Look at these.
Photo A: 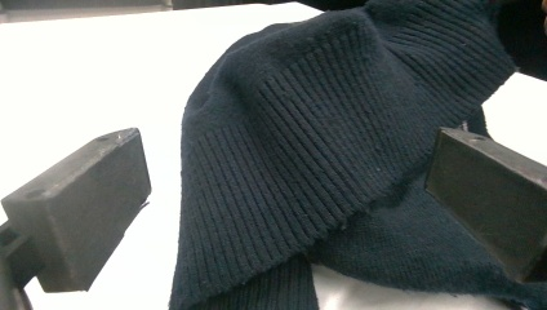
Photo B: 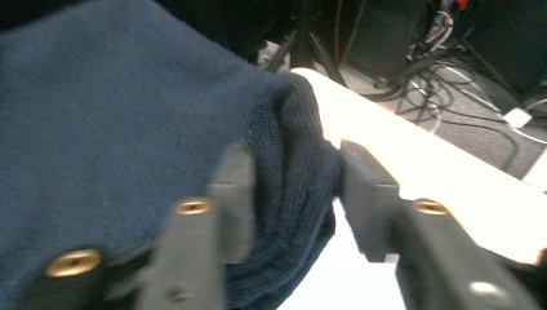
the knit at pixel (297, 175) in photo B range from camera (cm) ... 9
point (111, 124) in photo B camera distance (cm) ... 18
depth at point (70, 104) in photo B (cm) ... 18
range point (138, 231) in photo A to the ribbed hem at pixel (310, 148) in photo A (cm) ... 9
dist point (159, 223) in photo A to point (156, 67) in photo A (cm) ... 20
